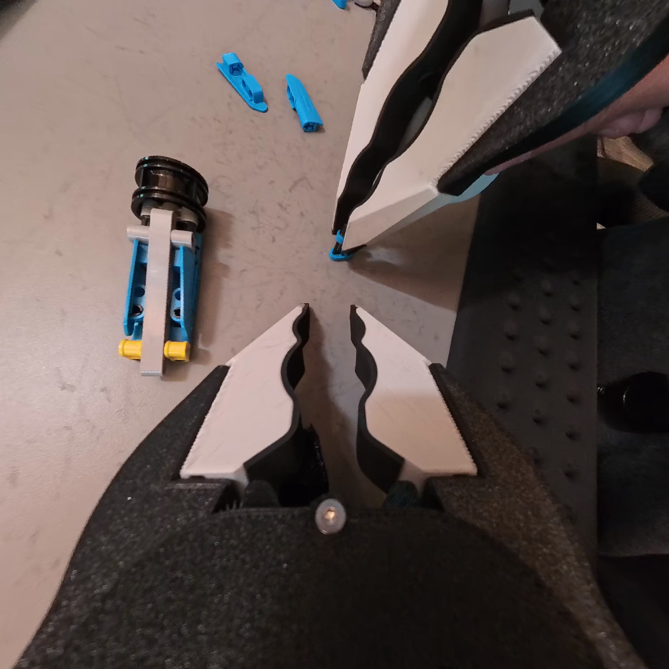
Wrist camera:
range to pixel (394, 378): 9 cm.
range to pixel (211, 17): 19 cm.
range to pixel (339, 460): 14 cm.
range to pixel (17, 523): 10 cm.
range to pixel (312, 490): 13 cm.
